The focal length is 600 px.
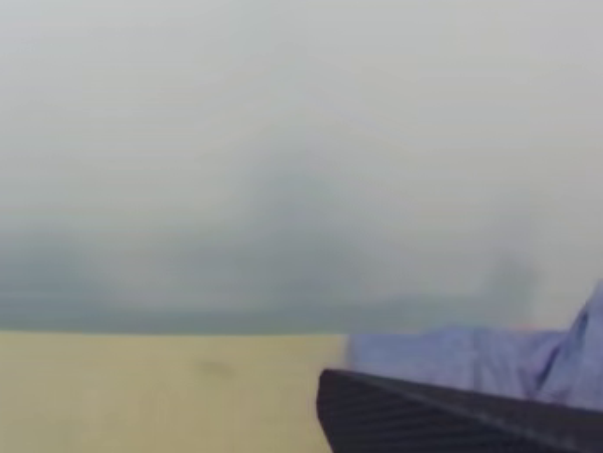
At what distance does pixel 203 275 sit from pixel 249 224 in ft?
0.26

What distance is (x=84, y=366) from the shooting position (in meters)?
0.48

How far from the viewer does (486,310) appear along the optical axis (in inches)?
27.80

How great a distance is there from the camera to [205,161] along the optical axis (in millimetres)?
567

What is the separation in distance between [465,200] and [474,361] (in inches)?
8.77

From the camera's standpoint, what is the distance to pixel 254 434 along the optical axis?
0.44m

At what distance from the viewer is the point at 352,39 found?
1.702ft

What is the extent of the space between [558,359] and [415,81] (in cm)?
27.6

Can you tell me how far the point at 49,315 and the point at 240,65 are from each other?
1.202ft

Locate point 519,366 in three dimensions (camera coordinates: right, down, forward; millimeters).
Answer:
(174, 104, 438)

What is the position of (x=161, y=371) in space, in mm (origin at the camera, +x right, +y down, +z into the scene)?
(-114, 122, 485)

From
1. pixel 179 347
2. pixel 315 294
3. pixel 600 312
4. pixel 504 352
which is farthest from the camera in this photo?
pixel 315 294

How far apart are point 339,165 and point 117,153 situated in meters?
0.21

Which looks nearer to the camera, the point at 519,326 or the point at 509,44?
the point at 509,44

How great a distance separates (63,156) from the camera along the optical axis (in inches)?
21.52

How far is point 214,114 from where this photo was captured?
54.2 cm

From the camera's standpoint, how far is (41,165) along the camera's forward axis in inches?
21.63

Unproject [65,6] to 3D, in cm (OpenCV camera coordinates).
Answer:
(-19.7, -19.5, 47.0)

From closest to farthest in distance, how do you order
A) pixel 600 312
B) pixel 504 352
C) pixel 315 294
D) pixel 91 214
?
pixel 600 312 < pixel 504 352 < pixel 91 214 < pixel 315 294

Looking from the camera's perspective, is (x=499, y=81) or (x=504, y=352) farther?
(x=499, y=81)

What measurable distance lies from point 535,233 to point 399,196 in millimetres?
181

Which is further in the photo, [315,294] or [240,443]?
[315,294]

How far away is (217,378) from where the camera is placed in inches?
18.98
